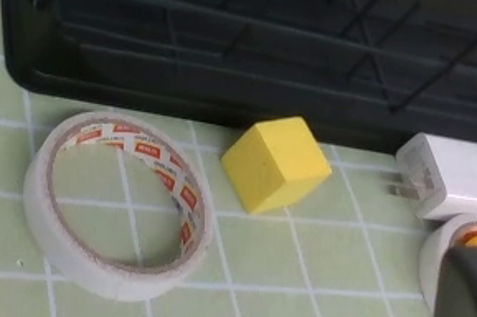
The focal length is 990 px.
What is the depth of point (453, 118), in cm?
61.5
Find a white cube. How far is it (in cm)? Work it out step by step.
Pixel: (454, 177)
Edge pixels: (453, 140), (455, 216)
Size in the image = sqrt((455 - 453)^2 + (216 - 140)^2) = 76 px
Actual size: about 4.7 cm
Depth = focal length * actual size / size in the image = 990 * 4.7 / 76 = 61.2 cm
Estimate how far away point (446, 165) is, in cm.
58.7
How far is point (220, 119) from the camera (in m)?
0.56
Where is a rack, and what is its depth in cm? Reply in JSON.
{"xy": [388, 32], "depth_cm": 65.5}
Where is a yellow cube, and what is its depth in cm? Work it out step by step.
Pixel: (274, 164)
Edge pixels: (233, 184), (315, 143)
Size in the image = sqrt((315 - 233)^2 + (184 - 143)^2) = 92 px
Actual size: about 4.9 cm
Depth = focal length * actual size / size in the image = 990 * 4.9 / 92 = 52.7 cm
